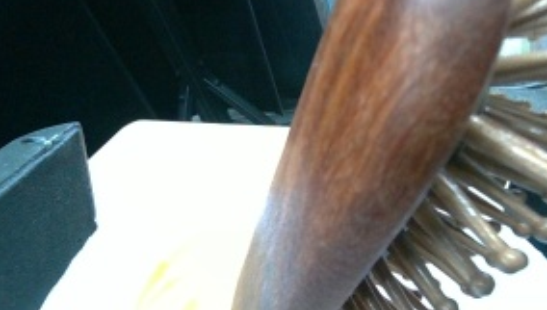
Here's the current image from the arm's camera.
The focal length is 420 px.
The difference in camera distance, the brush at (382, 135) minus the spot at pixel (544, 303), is -16.6 cm.
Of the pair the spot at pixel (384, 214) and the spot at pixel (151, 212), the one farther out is the spot at pixel (151, 212).
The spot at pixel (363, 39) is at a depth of 4.9 cm.
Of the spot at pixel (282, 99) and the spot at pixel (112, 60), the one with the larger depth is the spot at pixel (282, 99).
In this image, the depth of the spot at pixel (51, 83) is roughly 112.6 cm.
